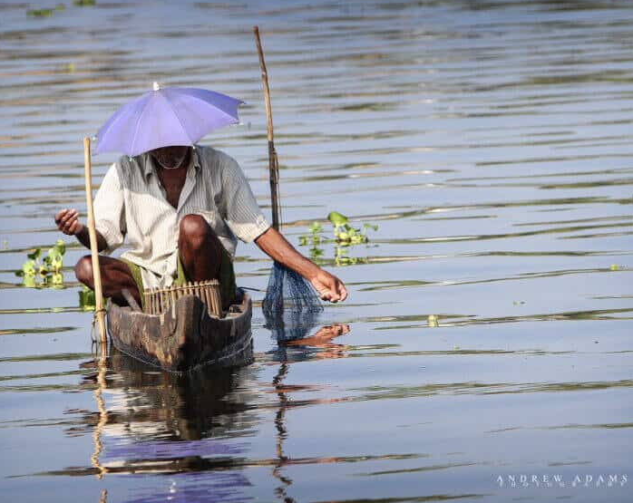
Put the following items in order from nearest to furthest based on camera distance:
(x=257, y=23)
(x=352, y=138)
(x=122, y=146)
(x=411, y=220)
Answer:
(x=122, y=146) → (x=411, y=220) → (x=352, y=138) → (x=257, y=23)

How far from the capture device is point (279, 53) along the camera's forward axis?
44.1 m

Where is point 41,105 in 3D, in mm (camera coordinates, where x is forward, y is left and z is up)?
(36569, 3354, 1779)

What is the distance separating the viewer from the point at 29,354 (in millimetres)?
15639

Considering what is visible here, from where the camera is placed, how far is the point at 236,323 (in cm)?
1472

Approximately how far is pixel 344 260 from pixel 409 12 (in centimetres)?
3663

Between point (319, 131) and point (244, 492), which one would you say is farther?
point (319, 131)

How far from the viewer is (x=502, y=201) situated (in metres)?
22.6

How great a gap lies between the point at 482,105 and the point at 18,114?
6058 mm

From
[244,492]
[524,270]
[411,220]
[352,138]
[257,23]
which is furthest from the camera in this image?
[257,23]

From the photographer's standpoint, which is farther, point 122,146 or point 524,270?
point 524,270

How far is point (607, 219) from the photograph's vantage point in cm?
2088

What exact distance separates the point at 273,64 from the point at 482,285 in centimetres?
2385

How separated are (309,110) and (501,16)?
1964cm

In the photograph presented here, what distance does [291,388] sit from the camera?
1358 cm

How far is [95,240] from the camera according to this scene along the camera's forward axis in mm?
14477

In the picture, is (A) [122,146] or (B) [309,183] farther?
(B) [309,183]

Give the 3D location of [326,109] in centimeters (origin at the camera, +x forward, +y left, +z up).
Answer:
(3326, -12, 158)

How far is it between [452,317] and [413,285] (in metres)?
1.79

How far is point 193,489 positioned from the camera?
10.6 m

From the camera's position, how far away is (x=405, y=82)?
3669 cm

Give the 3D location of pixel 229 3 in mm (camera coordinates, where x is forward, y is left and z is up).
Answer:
(64144, 1851, 5311)

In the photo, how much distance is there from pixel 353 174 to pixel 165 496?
15.3 m
